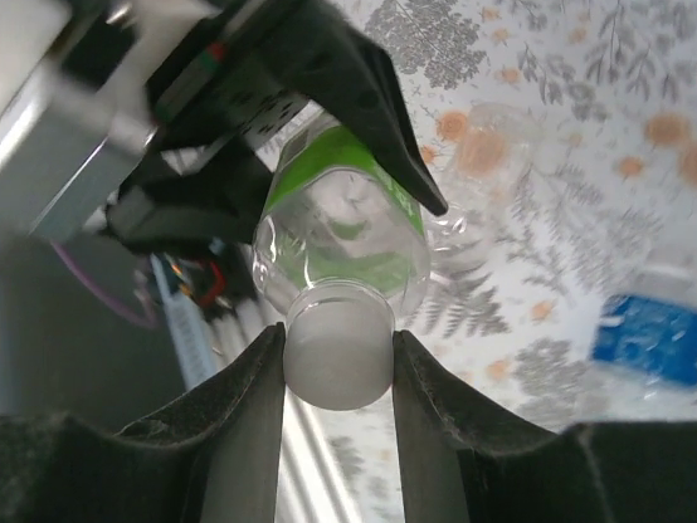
**Tell me how far into the scene the white bottle cap at 337,363 sits, measured from the camera.**
138 millimeters

**For the spot at pixel 427,88 and the spot at pixel 4,40, whose distance to the camera is larger?**
the spot at pixel 427,88

**What's the z-distance of the blue-labelled bottle at 652,338 from the camera?**
301 millimeters

**Between the spot at pixel 407,196 and the spot at pixel 401,10, which is at greater depth?**
the spot at pixel 401,10

**Less than 400 millimeters from the camera: is that where the spot at pixel 355,78 is? Yes or no?**
yes

